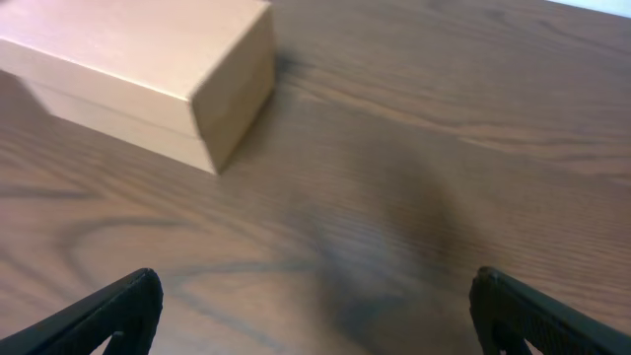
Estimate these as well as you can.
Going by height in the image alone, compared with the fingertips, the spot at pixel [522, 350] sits lower.
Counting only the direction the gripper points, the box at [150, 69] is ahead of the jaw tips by 16.2 cm.
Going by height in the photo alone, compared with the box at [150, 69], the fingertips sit lower.
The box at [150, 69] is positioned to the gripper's left.
